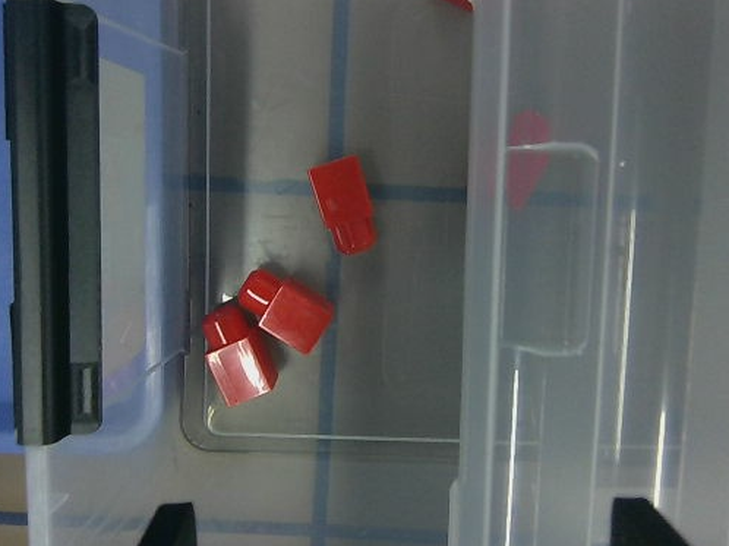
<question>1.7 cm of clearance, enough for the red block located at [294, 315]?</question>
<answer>no</answer>
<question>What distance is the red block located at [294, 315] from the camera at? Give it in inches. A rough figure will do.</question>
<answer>16 in</answer>
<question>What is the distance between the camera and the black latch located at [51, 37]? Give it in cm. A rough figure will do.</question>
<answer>26 cm</answer>
